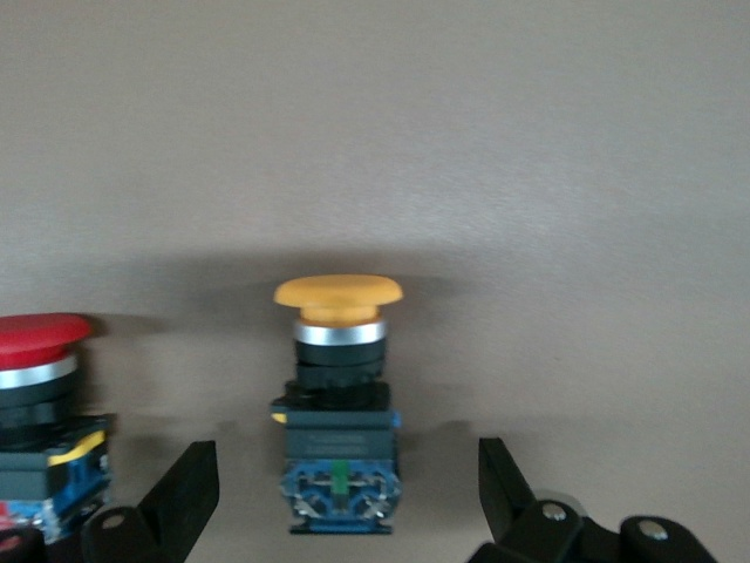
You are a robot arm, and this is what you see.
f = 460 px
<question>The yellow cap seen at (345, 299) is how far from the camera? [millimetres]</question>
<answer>138 mm</answer>
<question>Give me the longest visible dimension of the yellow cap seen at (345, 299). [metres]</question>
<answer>0.038 m</answer>
